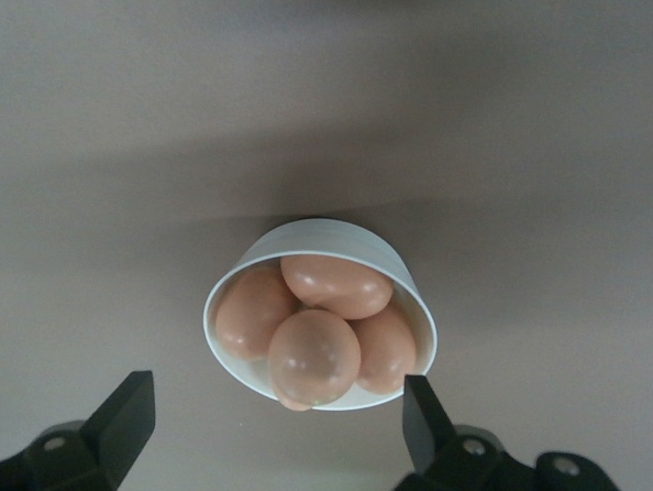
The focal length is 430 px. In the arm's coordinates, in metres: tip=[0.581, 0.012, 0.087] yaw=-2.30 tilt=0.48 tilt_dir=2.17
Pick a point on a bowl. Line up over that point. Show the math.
Bowl: pixel (330, 239)
Going straight down, the gripper lands at: (295, 316)
Offset right in the image ≈ 0.014 m
Offset up in the image ≈ 0.028 m
Image right, in the arm's axes = (cos(yaw), sin(yaw)) = (cos(-2.30), sin(-2.30)) = (-0.666, -0.746)
Image up, in the arm's axes = (-sin(yaw), cos(yaw)) = (0.746, -0.666)
Move = offset right * image right + offset up * image up = 0.014 * (-0.666, -0.746) + 0.028 * (0.746, -0.666) = (0.012, -0.029) m
New position = tip + move = (0.581, 0.012) + (0.012, -0.029) = (0.593, -0.017) m
Distance to move = sqrt(0.012^2 + (-0.029)^2) = 0.031 m
Lined up already (within 0.02 m)? 0.031 >= 0.02, so no
